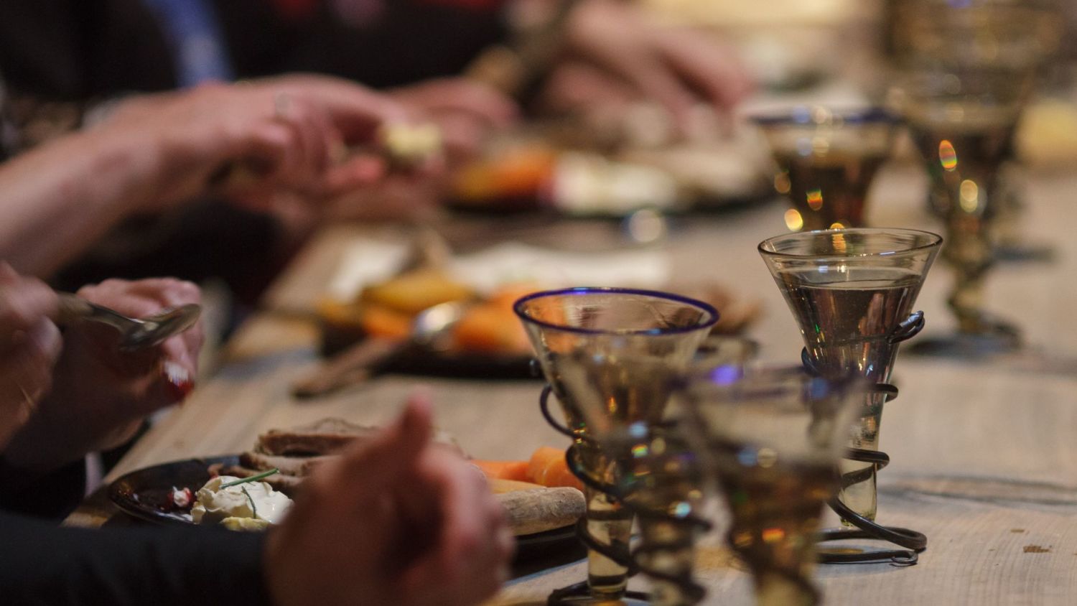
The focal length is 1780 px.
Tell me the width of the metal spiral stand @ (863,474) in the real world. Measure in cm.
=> I'd put it at 5cm.
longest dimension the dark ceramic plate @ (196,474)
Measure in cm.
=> Around 22cm long.
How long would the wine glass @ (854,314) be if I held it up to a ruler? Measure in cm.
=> I'd say 13cm.
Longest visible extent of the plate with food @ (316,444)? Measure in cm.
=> Probably 22cm.
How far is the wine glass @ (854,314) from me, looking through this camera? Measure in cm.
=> Maybe 80cm.
